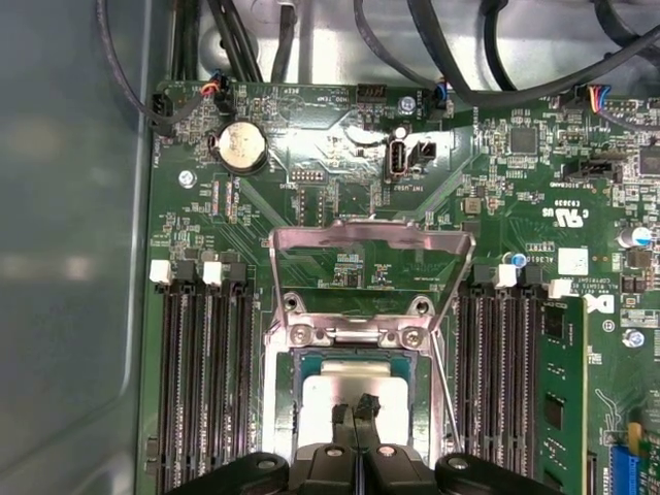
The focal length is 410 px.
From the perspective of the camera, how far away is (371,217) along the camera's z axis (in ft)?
0.58

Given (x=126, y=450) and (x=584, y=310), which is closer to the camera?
(x=584, y=310)

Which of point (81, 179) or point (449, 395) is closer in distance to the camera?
point (81, 179)

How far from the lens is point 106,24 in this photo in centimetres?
13.6

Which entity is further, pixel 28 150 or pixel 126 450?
pixel 126 450

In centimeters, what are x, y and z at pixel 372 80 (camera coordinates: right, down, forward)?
(2.1, -8.2, 19.4)

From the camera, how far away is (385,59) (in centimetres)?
13.5

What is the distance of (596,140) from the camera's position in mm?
180

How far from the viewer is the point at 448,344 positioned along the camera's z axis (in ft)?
0.57

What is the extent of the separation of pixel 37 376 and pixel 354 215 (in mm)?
124

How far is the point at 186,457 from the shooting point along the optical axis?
170mm

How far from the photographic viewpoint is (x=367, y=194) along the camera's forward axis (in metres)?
0.18

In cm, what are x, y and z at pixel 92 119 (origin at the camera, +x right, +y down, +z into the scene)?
(-7.9, -4.5, 13.5)

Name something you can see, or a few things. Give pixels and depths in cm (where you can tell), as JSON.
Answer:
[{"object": "cpu", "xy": [321, 403], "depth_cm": 16.4}, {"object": "socket", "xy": [356, 334], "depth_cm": 17.0}, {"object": "plate", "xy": [366, 234]}]

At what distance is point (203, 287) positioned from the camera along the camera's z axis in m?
0.17

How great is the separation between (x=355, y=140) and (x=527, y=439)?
5.80 inches

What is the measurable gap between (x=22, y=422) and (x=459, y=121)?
0.19 metres

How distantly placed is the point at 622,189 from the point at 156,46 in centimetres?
21.7
